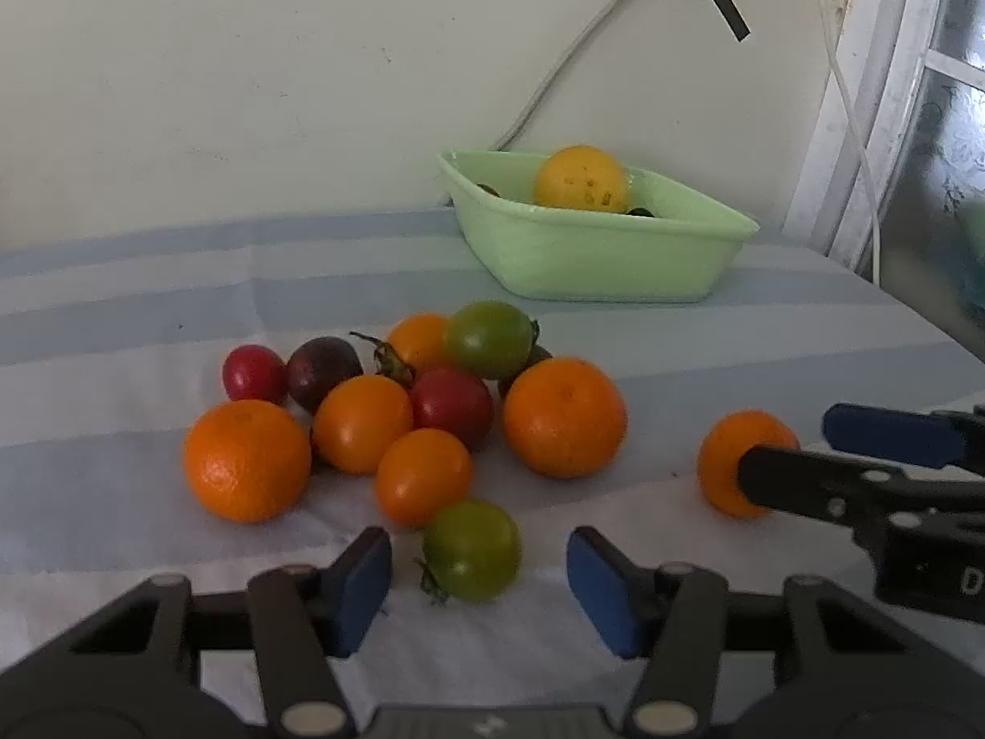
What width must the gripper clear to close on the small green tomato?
26 mm
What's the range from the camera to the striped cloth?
206 mm
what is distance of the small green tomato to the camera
148 mm
